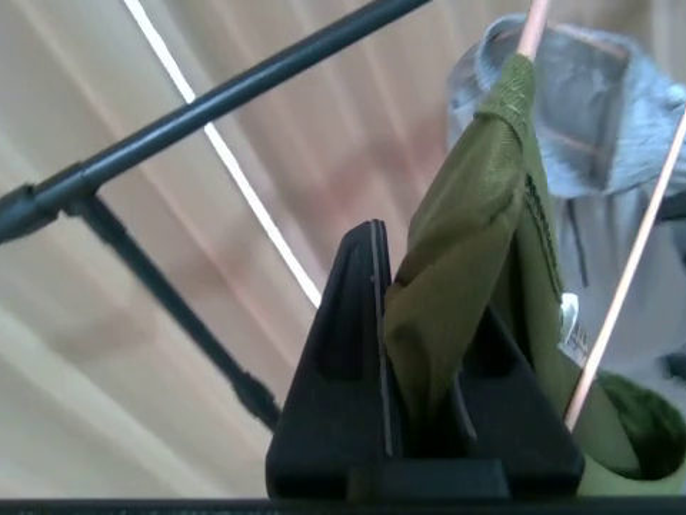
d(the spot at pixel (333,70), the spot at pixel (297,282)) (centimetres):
34
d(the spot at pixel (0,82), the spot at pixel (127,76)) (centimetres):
14
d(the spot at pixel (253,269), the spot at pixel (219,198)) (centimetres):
14
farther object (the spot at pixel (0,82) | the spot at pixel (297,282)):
spot at pixel (297,282)
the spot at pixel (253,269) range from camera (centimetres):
80
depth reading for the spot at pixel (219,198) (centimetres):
71
